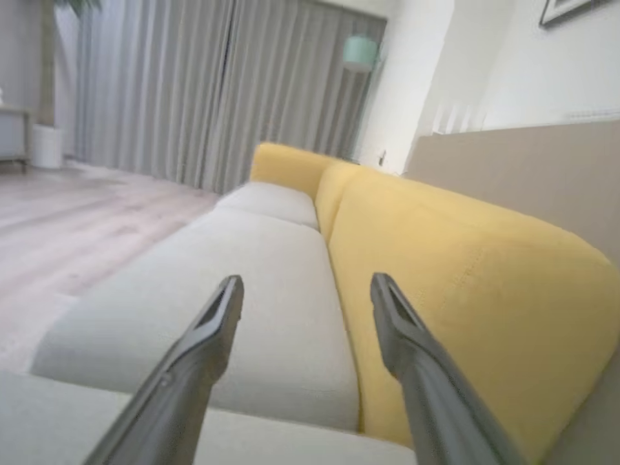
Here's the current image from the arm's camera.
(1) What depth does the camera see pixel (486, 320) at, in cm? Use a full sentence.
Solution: From the viewpoint of this photo, pixel (486, 320) is 42.3 centimeters away.
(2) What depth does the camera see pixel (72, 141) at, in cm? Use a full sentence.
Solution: From the viewpoint of this photo, pixel (72, 141) is 337.4 centimeters away.
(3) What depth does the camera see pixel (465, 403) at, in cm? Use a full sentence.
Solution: From the viewpoint of this photo, pixel (465, 403) is 6.1 centimeters away.
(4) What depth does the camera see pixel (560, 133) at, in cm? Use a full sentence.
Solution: From the viewpoint of this photo, pixel (560, 133) is 70.9 centimeters away.
